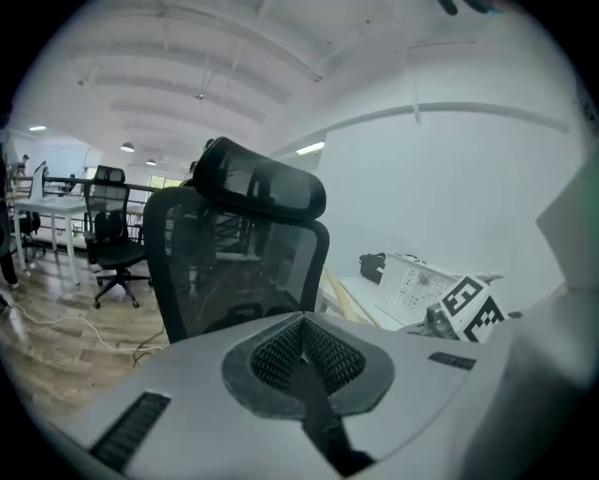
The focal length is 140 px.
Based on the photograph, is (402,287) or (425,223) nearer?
(402,287)

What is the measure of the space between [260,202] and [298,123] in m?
2.541

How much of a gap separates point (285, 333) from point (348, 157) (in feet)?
5.069

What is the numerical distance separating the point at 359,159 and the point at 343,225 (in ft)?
2.096

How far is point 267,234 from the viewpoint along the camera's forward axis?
358 mm

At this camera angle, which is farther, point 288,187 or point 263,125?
point 263,125

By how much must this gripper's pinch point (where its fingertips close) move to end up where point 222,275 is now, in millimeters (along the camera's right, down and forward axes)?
(-186, 21, 173)

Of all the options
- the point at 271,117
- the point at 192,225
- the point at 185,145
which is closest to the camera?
the point at 192,225

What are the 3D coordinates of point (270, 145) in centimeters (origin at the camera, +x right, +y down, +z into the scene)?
(-71.6, -211.1, 275.5)

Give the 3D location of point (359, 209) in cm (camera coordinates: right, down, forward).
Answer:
(47.5, -26.7, 113.3)

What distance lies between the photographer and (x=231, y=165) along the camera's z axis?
26.0 cm

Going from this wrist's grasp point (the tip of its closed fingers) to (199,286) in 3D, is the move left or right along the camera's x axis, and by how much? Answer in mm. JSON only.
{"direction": "left", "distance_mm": 222}

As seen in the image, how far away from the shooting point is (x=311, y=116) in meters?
1.749

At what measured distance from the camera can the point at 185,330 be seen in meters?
0.218

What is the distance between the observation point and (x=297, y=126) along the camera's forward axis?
6.615 feet

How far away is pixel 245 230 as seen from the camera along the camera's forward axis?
318 millimetres

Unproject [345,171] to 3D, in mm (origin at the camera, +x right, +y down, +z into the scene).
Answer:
(413, -683, 1271)

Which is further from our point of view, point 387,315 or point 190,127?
point 190,127

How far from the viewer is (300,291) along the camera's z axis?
447mm

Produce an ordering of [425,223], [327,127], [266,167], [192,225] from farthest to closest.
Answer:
[327,127], [425,223], [266,167], [192,225]

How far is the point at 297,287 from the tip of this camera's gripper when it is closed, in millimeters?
340

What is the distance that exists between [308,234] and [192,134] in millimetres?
6687

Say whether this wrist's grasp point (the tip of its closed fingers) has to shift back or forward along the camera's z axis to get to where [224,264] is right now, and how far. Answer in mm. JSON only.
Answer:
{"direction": "forward", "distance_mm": 176}

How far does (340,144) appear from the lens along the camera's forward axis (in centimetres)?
135.0

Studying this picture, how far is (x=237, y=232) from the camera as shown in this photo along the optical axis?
1.000ft

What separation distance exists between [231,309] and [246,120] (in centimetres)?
536.3

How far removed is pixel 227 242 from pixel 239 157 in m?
0.190
